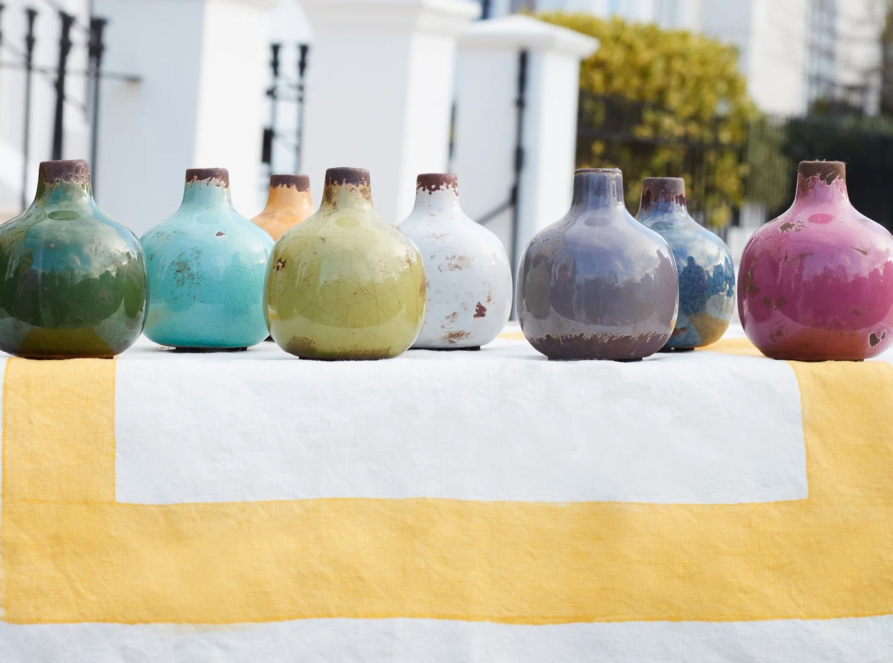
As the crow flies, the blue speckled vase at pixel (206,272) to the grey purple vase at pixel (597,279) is 22.7 cm.
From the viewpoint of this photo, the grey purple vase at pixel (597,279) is 89.3 cm away.
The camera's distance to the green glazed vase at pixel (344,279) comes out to 87.5 cm.
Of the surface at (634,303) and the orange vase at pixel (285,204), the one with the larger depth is the orange vase at pixel (285,204).
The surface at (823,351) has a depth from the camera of 91.7 cm.
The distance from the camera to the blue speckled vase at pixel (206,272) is 94.3 cm.
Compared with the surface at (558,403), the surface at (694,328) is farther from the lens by 13.6 cm.
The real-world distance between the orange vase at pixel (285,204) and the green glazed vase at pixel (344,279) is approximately 19.7 cm.
